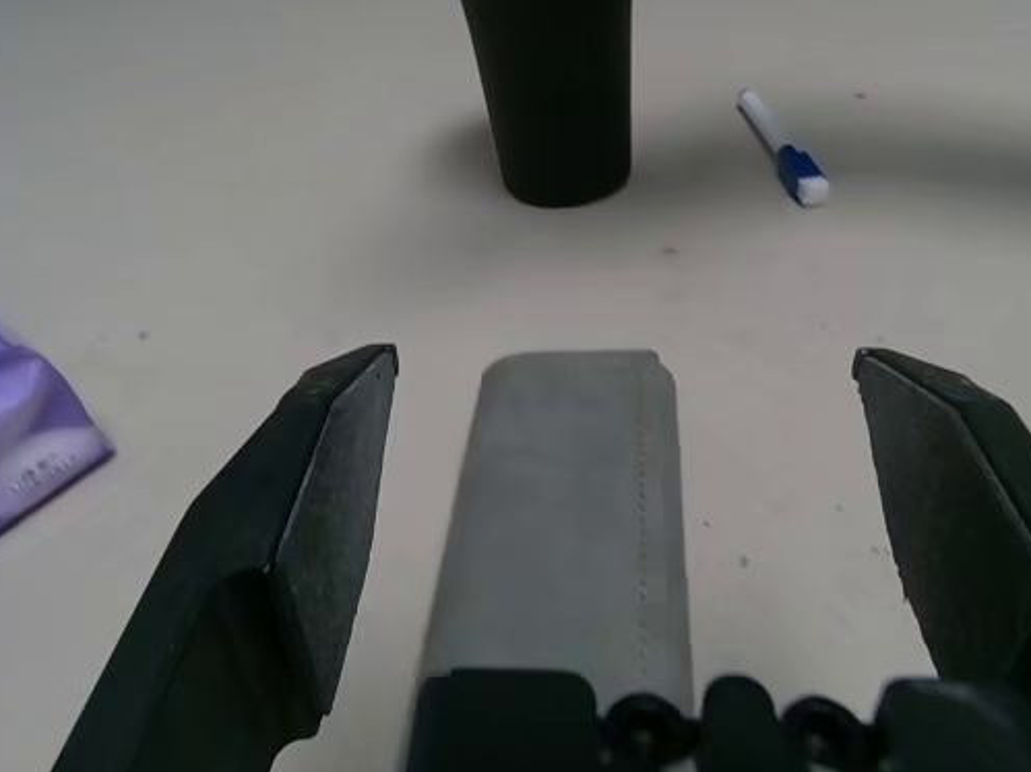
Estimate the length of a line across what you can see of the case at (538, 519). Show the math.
Actual span: about 5.9 cm
Edges: (453, 511), (683, 534)
Span in the image = sqrt((683 - 453)^2 + (534 - 511)^2) = 231 px
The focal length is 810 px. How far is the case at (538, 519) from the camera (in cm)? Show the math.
Distance = focal length * actual span / span in the image = 810 * 5.9 / 231 = 20.7 cm
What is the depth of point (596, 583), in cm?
18.3
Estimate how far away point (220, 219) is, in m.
0.40
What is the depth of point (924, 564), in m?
0.10
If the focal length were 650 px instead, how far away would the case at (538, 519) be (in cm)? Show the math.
Distance = focal length * actual span / span in the image = 650 * 5.9 / 231 = 16.6 cm
